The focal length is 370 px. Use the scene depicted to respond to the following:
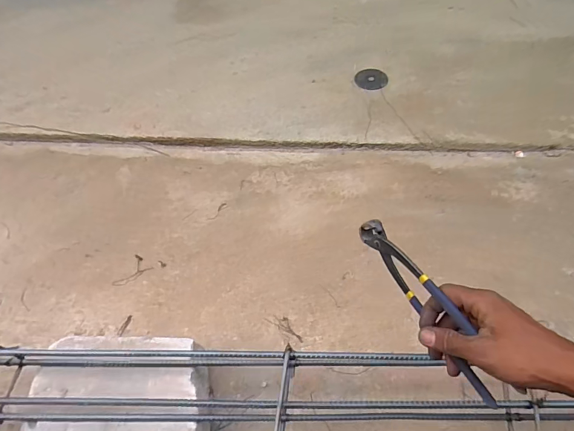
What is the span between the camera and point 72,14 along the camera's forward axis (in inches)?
54.48

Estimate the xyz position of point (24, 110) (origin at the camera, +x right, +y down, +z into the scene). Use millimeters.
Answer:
(-719, -290, 1098)

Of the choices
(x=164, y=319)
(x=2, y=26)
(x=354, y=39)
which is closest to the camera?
(x=164, y=319)

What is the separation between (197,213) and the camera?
0.813 meters

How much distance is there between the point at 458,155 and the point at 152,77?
0.886m

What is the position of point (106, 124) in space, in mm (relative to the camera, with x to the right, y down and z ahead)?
(-477, -242, 1037)

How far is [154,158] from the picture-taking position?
36.78 inches

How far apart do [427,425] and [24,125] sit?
1182mm

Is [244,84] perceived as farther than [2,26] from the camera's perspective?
No

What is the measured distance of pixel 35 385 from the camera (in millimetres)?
551

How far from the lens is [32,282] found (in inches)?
29.66

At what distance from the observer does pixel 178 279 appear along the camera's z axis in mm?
720

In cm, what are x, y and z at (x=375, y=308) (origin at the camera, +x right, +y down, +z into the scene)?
(15.7, 16.3, 64.0)

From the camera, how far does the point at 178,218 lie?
80.9 cm

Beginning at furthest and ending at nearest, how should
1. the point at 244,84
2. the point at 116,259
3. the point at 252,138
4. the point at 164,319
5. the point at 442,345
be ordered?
the point at 244,84, the point at 252,138, the point at 116,259, the point at 164,319, the point at 442,345

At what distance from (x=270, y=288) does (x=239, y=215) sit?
7.29 inches

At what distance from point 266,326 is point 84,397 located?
27.0 cm

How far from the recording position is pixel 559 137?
819 mm

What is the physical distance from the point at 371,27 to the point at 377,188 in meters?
0.706

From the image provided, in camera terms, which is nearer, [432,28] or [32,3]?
[432,28]

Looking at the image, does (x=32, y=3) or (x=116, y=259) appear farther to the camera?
(x=32, y=3)

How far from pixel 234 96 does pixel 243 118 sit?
0.301 feet

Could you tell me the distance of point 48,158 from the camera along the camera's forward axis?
3.165 ft
